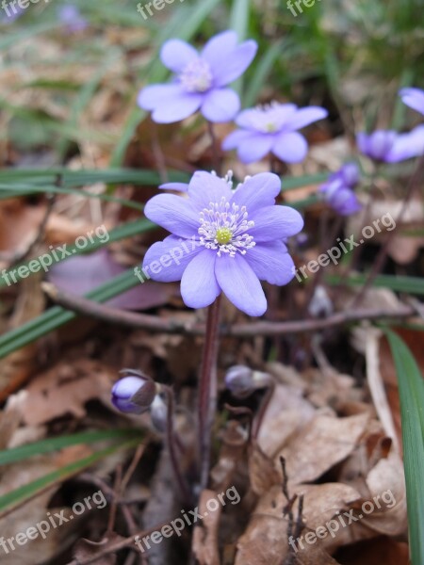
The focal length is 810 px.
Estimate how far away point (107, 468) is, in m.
0.17
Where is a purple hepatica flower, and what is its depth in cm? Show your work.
Location: (222, 239)
Edge pixels: (149, 249), (300, 230)
Span in the image = √((300 − 149)² + (249 − 230)²) = 152 px
True span ≈ 2.6 cm
Depth = focal length × true span ÷ span in the image = 810 × 2.6 ÷ 152 = 13.9 cm
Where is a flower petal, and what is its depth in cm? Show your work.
Location: (240, 283)
Edge pixels: (221, 255), (261, 314)
Span in the image = √((261 − 221)² + (314 − 255)²) = 71 px
True span ≈ 1.2 cm
Depth = focal length × true span ÷ span in the image = 810 × 1.2 ÷ 71 = 13.7 cm
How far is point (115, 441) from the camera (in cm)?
17.4
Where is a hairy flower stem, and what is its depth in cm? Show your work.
Location: (207, 392)
Edge pixels: (202, 488), (219, 298)
Span in the image = √((219 − 202)² + (488 − 298)²) = 191 px
True span ≈ 3.6 cm
Depth = focal length × true span ÷ span in the image = 810 × 3.6 ÷ 191 = 15.3 cm
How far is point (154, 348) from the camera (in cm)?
19.3
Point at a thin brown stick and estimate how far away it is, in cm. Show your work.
Location: (223, 330)
Edge pixels: (45, 291), (415, 314)
Span in the image = √((415 − 45)² + (314 − 291)²) = 371 px
True span ≈ 8.2 cm
Depth = focal length × true span ÷ span in the image = 810 × 8.2 ÷ 371 = 17.9 cm
